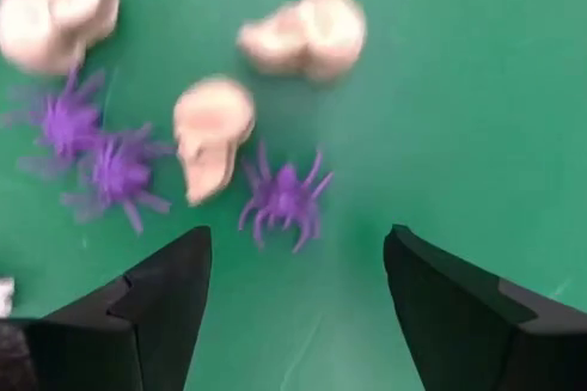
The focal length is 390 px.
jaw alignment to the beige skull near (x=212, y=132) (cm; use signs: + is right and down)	(-2, -3)
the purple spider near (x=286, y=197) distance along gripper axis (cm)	2
